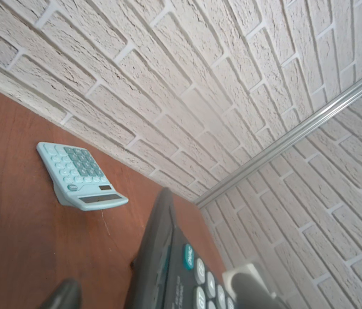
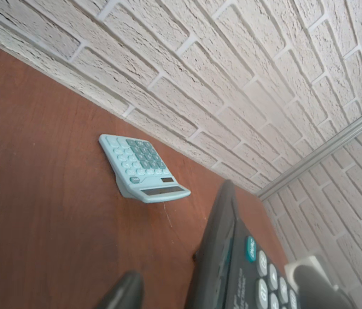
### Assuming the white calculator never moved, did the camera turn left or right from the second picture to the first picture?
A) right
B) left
A

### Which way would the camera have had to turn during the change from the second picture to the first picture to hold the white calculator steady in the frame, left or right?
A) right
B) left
B

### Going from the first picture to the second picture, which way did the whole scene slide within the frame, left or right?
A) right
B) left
A

